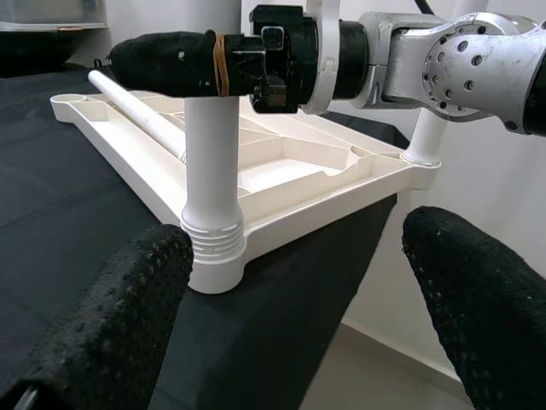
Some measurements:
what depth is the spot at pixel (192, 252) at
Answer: ~0.11 meters.
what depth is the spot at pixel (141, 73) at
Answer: ~0.18 meters.
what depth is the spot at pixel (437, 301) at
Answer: ~0.08 meters.
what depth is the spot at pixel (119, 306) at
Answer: ~0.06 meters.
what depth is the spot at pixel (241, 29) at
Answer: ~0.20 meters.
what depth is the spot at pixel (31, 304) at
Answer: ~0.25 meters.
